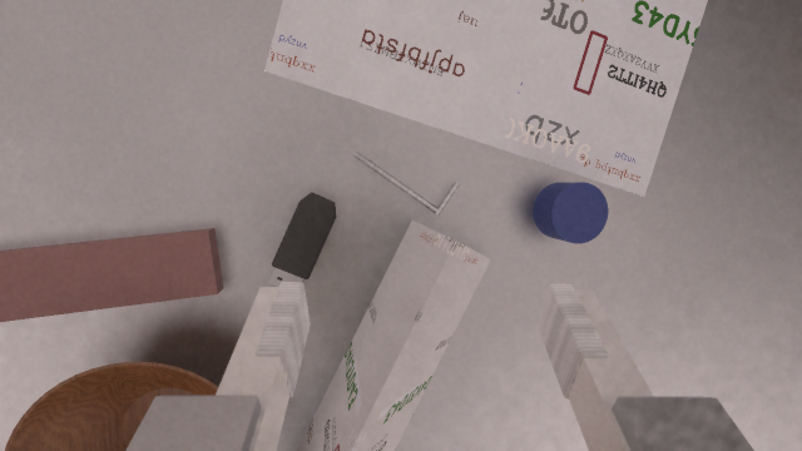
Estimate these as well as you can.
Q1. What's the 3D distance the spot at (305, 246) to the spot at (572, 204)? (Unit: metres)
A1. 0.13 m.

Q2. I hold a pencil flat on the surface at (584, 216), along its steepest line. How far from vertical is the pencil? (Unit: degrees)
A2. 90 degrees.

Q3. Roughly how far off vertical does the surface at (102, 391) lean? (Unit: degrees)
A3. 40 degrees.

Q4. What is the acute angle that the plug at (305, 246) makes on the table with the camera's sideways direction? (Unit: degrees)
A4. 65 degrees.

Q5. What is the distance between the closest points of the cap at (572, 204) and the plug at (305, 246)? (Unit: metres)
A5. 0.10 m.

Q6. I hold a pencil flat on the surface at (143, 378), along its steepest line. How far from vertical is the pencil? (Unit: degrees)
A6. 41 degrees.

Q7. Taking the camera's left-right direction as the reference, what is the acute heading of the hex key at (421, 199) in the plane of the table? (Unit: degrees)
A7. 35 degrees.

